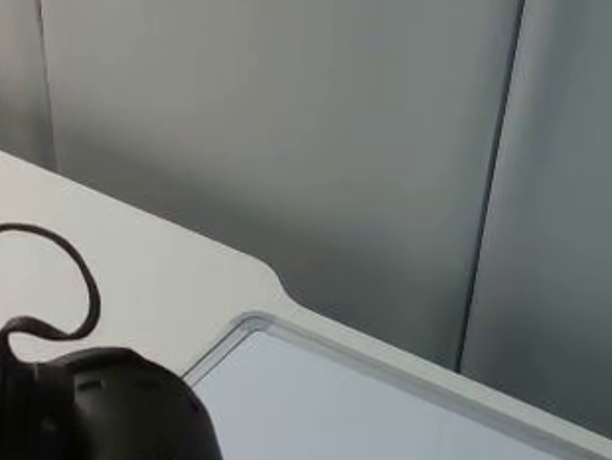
Q: please estimate depth for the grey partition wall at <289, 68>
Answer in a sentence.
A: From where the picture was taken, the grey partition wall at <289, 68> is about 83.7 centimetres away.
Q: Looking at this photo, what's the depth of the spot at <204, 385>? Answer in a sentence.
A: The picture puts the spot at <204, 385> at a depth of 75.5 centimetres.
Q: What's the distance to the spot at <127, 289> from the camera position? Answer in a sentence.
A: Seen from the camera, the spot at <127, 289> lies at a depth of 84.6 centimetres.
Q: Does the gap between the lens and the spot at <514, 360> exceed 110 centimetres?
A: nope
